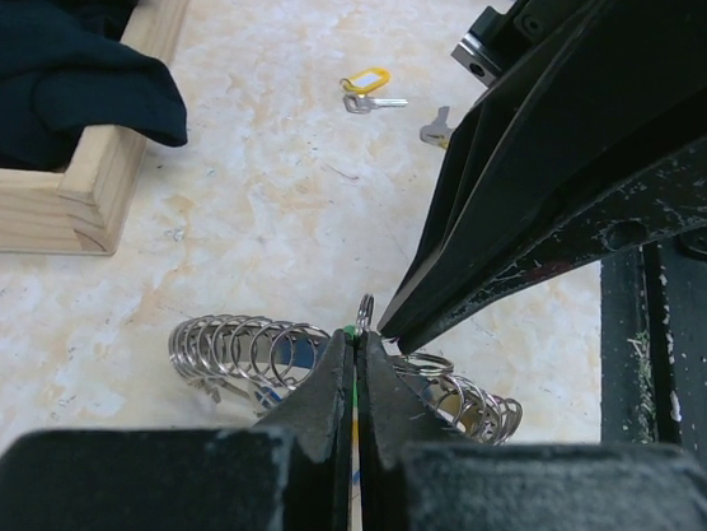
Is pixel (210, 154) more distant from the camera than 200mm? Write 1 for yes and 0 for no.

1

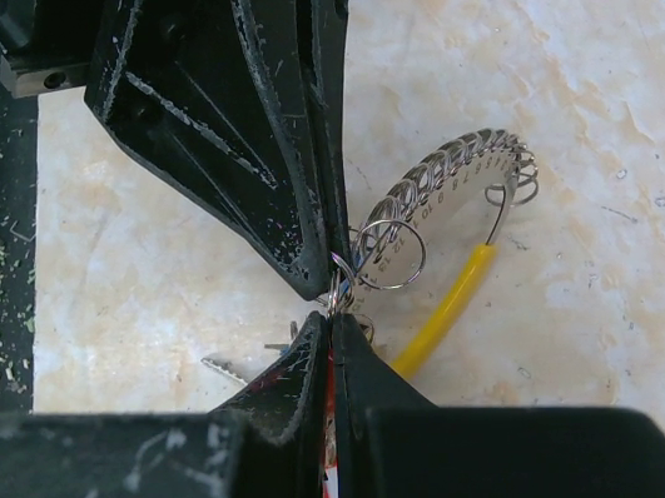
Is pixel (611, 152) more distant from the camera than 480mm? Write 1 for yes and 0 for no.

0

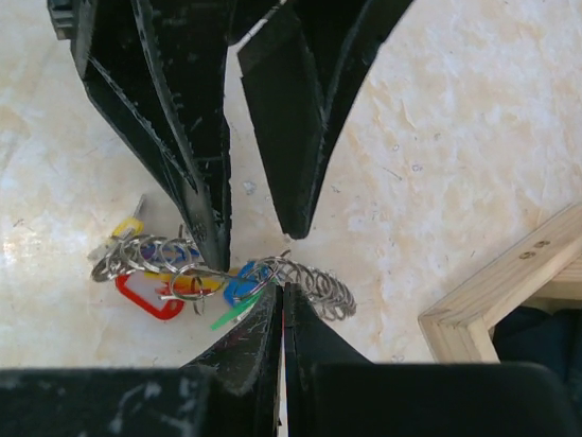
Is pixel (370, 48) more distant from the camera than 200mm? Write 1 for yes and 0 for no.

0

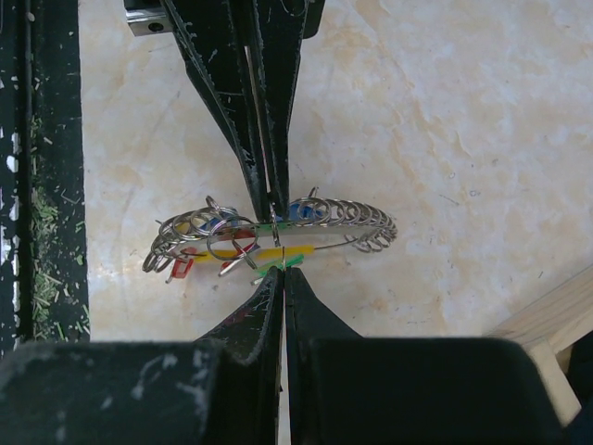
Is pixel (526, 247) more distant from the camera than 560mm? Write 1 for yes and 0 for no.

0

